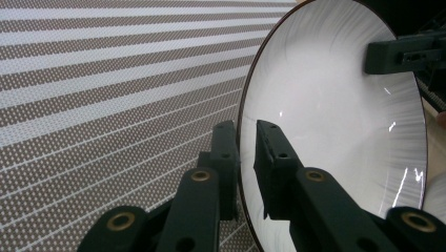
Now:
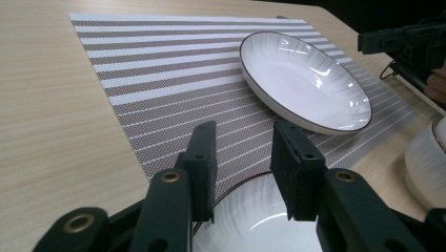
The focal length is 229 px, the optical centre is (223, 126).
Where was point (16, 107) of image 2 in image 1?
out of view
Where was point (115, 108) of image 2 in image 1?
out of view
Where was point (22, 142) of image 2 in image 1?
out of view
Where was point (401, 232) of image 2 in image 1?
on the gripper
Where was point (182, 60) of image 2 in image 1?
[79, 58]
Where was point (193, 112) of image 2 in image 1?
[79, 172]
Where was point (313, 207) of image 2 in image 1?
on the gripper
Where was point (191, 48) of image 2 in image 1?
[103, 35]
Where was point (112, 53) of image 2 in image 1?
out of view
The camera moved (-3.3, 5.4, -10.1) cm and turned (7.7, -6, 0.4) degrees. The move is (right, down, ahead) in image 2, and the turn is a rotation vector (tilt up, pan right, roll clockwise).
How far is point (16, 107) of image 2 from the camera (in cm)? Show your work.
Same point in image 1: out of view, so can't triangulate
Depth by eye: about 16.9 cm
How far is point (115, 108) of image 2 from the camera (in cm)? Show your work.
Same point in image 1: out of view, so can't triangulate
Depth by eye: about 19.7 cm
